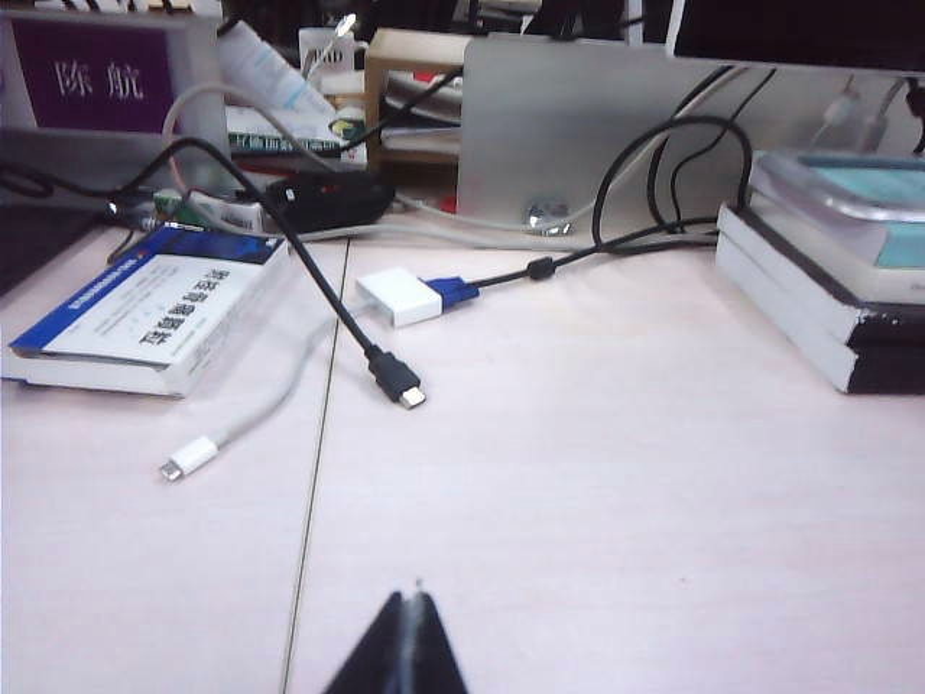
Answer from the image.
> Which would a vertical shutter slit moving right-to-left across the frame expose first, the white adapter located at <399, 297> or the booklet located at <145, 311>?
the white adapter
> Assuming the lens faces north, is the white adapter located at <399, 297> west or east of the booklet located at <145, 311>?
east
